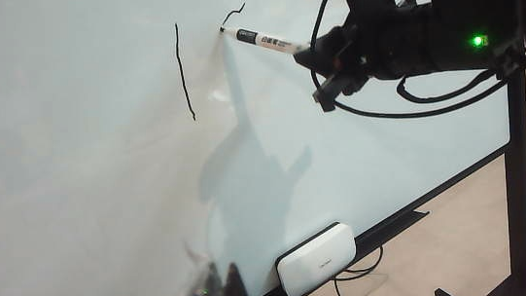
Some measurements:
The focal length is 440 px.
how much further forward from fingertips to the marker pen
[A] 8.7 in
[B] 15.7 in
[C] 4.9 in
B
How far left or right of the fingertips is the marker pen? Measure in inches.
0.8 in to the right
